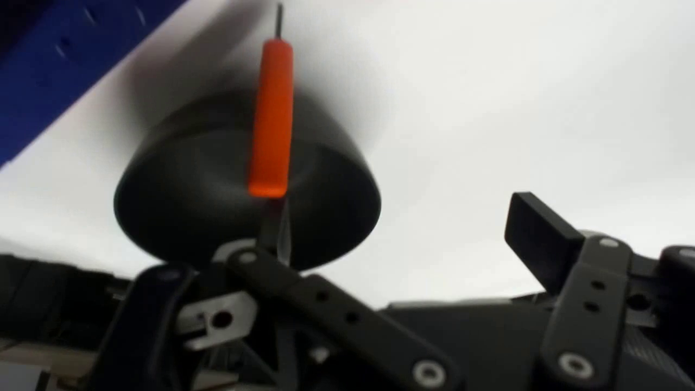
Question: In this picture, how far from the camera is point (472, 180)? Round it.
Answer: 14 inches

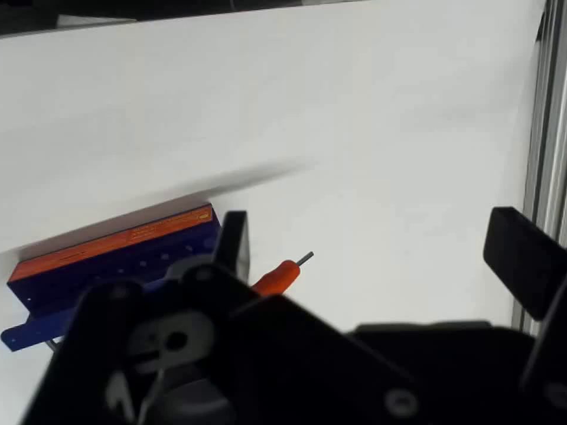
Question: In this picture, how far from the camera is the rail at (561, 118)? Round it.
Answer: 20 inches

